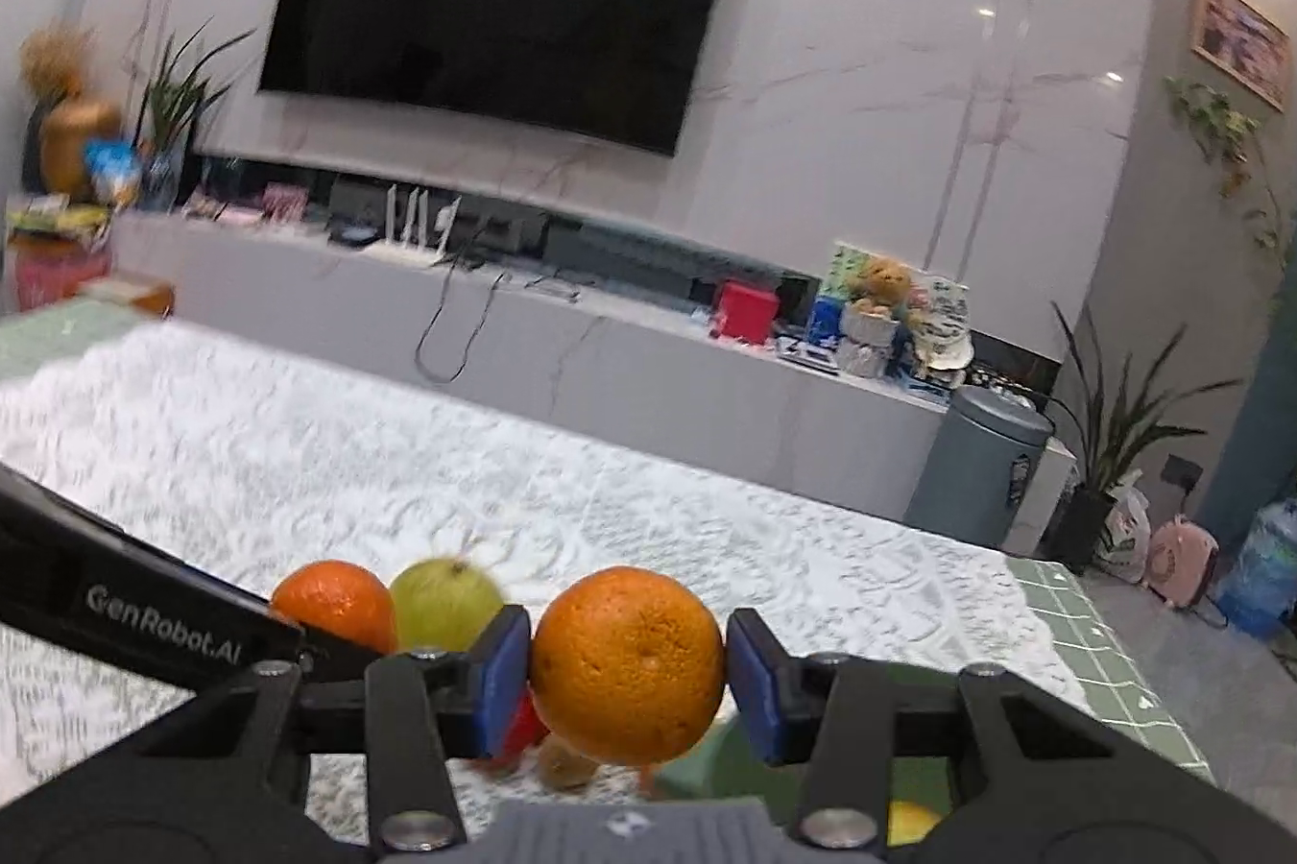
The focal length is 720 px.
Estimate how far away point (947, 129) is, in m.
1.601
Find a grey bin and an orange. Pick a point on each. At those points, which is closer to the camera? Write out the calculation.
Grey bin: pixel (990, 441), depth ~ 138.1 cm
Orange: pixel (628, 661), depth ~ 13.4 cm
Compare the depths: 13.4 < 138.1
Closer: orange
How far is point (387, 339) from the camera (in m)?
1.697
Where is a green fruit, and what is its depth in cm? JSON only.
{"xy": [446, 601], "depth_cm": 28.1}
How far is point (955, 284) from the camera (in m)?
1.723
